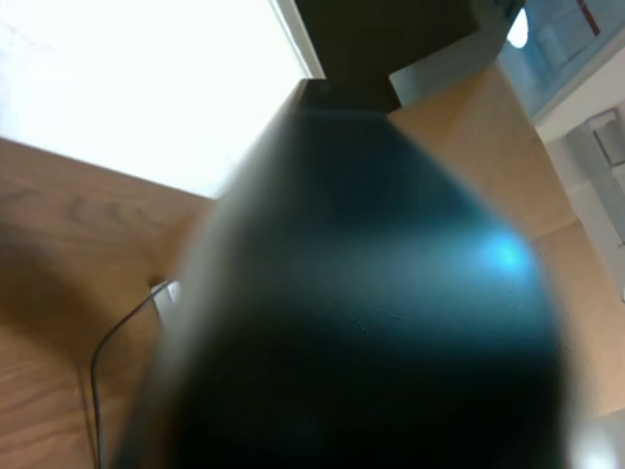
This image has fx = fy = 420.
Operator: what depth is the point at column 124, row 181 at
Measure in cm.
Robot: 74.1 cm.
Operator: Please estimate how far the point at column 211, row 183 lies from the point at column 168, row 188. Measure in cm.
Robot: 13.1 cm.
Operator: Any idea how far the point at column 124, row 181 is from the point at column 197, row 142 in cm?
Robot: 14.3 cm.
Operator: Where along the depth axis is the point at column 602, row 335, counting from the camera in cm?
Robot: 90.8 cm.
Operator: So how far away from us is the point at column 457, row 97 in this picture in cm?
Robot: 99.5 cm.
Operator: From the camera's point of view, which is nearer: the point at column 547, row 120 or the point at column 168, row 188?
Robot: The point at column 168, row 188.
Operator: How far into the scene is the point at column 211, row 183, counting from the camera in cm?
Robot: 101.6 cm.
